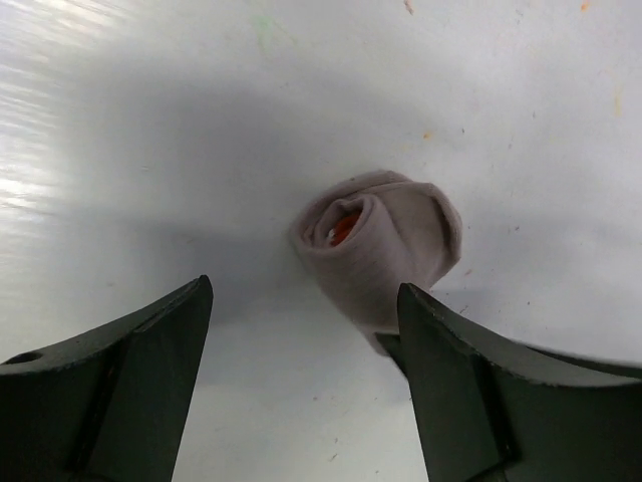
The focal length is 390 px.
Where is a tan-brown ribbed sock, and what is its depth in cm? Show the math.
Pixel: (404, 238)
Opposite edges: (326, 293), (438, 190)
Apparent span = sqrt((438 - 326)^2 + (293 - 190)^2) = 152 px
Actual span: about 7.1 cm
Depth = focal length * actual span / apparent span = 390 * 7.1 / 152 = 18.2 cm
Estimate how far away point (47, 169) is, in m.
0.132
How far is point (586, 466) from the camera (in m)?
0.050
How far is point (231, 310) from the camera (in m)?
0.181
